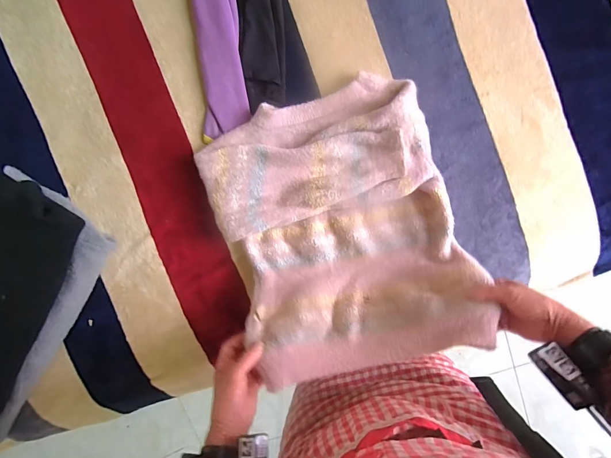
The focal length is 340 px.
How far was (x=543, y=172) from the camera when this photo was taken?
54.9cm

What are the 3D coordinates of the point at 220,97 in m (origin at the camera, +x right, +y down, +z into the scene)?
(-0.139, -0.215, 0.550)

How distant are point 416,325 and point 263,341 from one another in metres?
0.221

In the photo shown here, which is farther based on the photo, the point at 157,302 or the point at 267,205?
the point at 157,302

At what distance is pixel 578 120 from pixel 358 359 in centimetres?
51.4

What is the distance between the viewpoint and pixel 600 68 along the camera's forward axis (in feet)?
1.704

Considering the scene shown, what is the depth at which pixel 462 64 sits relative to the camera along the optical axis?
53.4cm

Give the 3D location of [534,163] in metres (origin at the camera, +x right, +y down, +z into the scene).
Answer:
(0.373, -0.107, 0.548)

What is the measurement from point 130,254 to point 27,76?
339 millimetres

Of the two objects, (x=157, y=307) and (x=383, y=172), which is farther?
(x=157, y=307)

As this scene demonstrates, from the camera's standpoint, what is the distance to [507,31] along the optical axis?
1.726 feet

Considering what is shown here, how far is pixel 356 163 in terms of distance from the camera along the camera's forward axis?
533 mm

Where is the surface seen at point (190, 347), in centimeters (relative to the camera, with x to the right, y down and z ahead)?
(-21.5, 22.2, 63.1)

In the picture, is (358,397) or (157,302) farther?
(157,302)

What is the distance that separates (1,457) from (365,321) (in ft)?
4.811

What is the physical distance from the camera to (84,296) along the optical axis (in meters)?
0.601

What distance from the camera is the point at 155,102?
0.556m

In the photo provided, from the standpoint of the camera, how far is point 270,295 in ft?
1.814

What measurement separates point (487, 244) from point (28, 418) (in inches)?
36.05

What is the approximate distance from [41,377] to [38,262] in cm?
22.8

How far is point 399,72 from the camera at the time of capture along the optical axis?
0.536 metres
